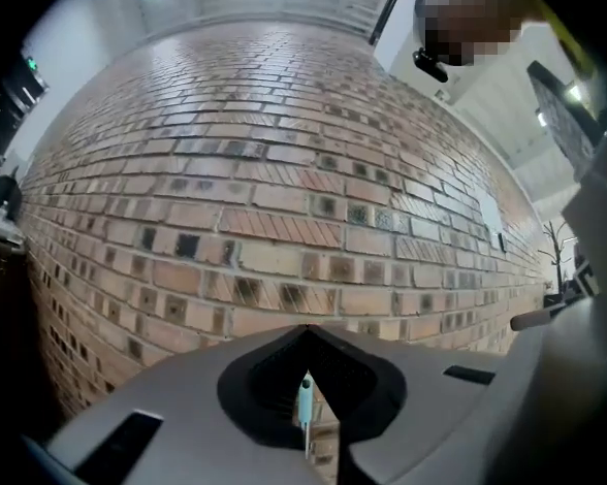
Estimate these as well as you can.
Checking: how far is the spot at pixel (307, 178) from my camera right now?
33 centimetres
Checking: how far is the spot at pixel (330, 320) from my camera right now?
27 centimetres
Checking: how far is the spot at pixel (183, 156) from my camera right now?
31 centimetres
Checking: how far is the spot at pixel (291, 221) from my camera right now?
30 centimetres
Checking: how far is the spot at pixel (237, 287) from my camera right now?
26 centimetres
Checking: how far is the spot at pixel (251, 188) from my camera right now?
31 centimetres
